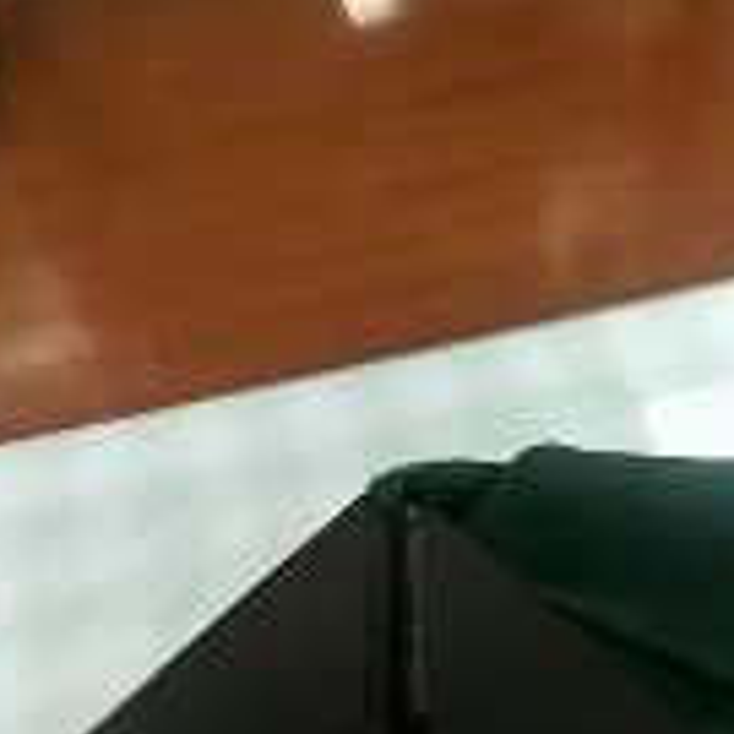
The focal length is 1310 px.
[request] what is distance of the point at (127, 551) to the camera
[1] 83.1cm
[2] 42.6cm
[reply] [1]
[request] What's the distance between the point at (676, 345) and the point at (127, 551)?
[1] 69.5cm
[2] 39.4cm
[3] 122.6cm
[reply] [2]
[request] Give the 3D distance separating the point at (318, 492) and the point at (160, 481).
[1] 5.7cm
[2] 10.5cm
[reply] [2]
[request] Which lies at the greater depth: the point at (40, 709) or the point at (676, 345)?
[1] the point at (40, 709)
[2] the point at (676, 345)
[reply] [2]
